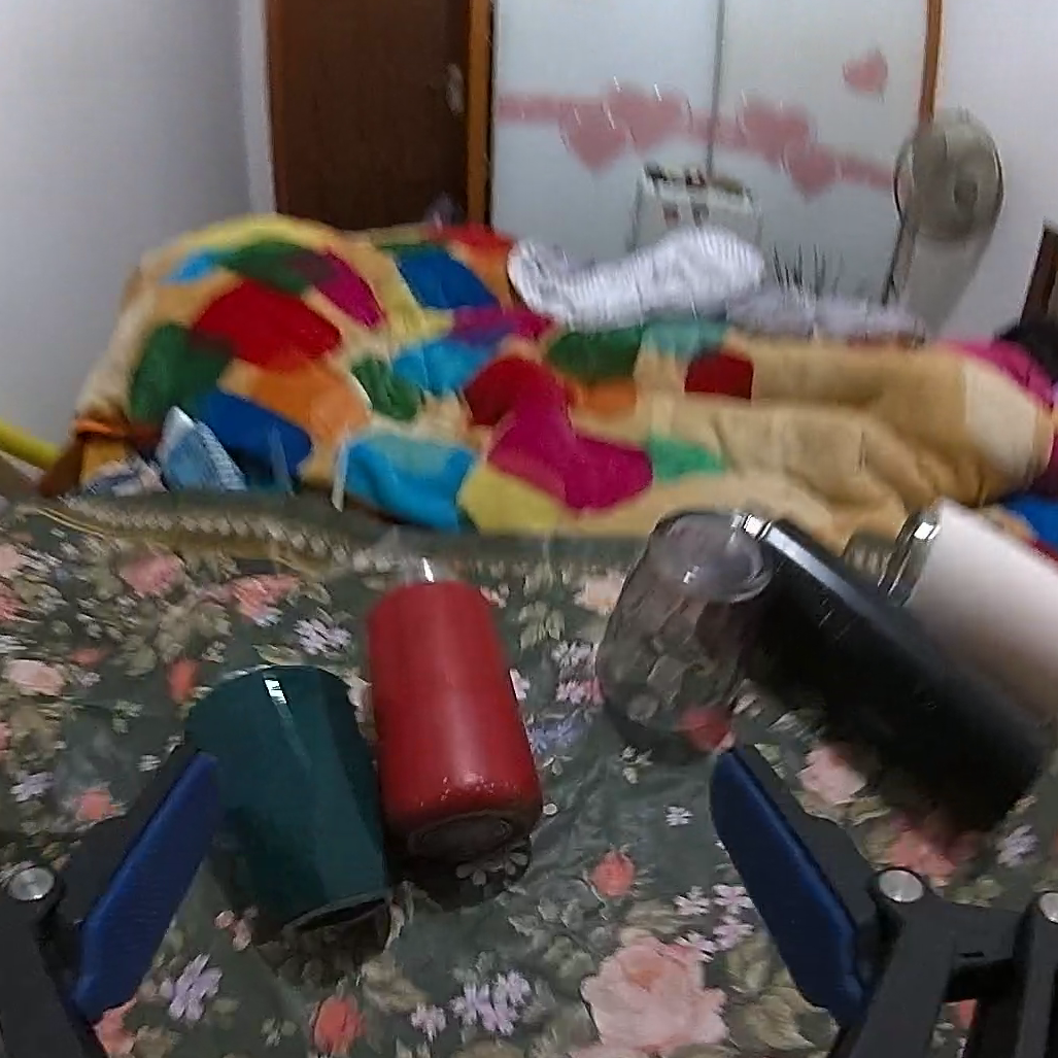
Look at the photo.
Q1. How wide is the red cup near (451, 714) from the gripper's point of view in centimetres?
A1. Approximately 6 centimeters.

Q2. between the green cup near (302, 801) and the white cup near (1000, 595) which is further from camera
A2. The white cup.

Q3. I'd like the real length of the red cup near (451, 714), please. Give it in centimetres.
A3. Approximately 12 centimeters.

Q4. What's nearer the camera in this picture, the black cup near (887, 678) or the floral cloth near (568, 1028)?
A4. The floral cloth.

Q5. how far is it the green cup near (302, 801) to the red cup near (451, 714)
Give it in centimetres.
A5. Approximately 6 centimeters.

